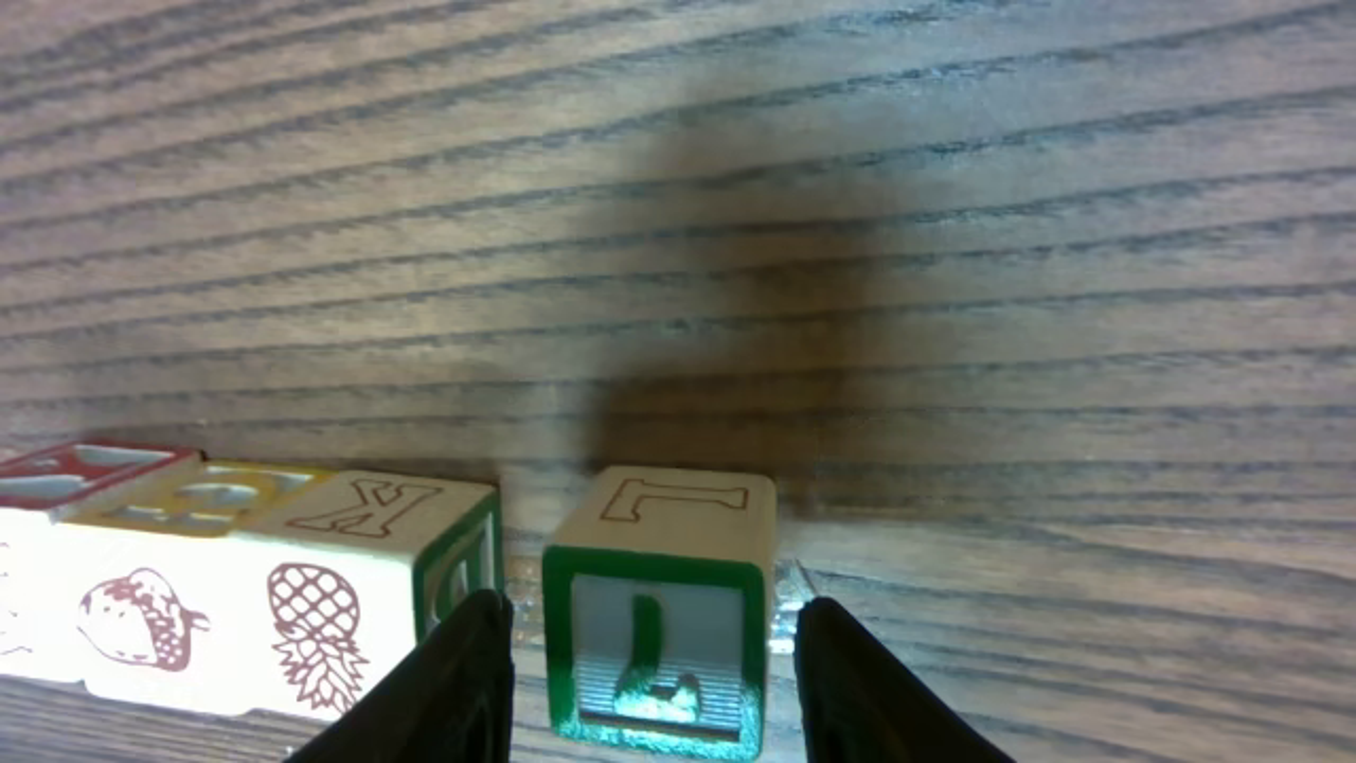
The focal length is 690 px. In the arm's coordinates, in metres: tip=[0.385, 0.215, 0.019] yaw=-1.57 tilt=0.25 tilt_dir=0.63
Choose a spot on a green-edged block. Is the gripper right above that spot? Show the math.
Green-edged block: at (651, 721)
Where the gripper would land: (670, 631)
Error right in the picture ≈ 0.000 m
Error up in the picture ≈ -0.006 m
Picture right, in the arm's axes = (cos(yaw), sin(yaw)) = (cos(-1.57), sin(-1.57)) = (0.001, -1.000)
Picture up, in the arm's axes = (-sin(yaw), cos(yaw)) = (1.000, 0.001)
Move = error right × picture right + error up × picture up = 0.000 × (0.001, -1.000) + (-0.006) × (1.000, 0.001) = (-0.006, 0.000) m
New position = tip + move = (0.385, 0.215) + (-0.006, 0.000) = (0.379, 0.215) m
Distance to move = √((-0.006)² + 0.000²) = 0.006 m
Lined up (within 0.02 m)? 0.006 < 0.02, so yes
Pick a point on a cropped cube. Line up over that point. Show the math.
Cropped cube: at (657, 562)
Where the gripper would land: (670, 631)
Error right in the picture ≈ 0.000 m
Error up in the picture ≈ 0.014 m
Picture right, in the arm's axes = (cos(yaw), sin(yaw)) = (cos(-1.57), sin(-1.57)) = (0.001, -1.000)
Picture up, in the arm's axes = (-sin(yaw), cos(yaw)) = (1.000, 0.001)
Move = error right × picture right + error up × picture up = 0.000 × (0.001, -1.000) + 0.014 × (1.000, 0.001) = (0.014, 0.000) m
New position = tip + move = (0.385, 0.215) + (0.014, 0.000) = (0.399, 0.215) m
Distance to move = √(0.014² + 0.000²) = 0.014 m
Already lined up (within 0.02 m)? 0.014 < 0.02, so yes
